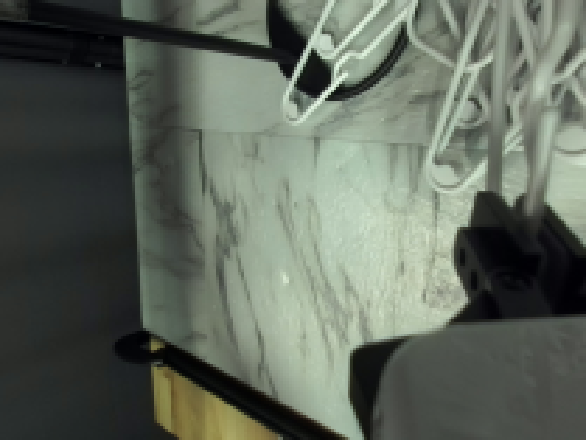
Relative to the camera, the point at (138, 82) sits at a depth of 61.1 cm.
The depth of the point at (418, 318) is 38.5 cm.
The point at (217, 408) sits 62.2 cm from the camera.
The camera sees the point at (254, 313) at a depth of 53.1 cm.
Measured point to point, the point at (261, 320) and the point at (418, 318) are 20.7 cm apart.
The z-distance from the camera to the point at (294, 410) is 51.5 cm.
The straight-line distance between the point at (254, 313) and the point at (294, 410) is 12.2 cm.
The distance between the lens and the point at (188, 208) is 58.5 cm.
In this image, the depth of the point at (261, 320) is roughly 52.6 cm.
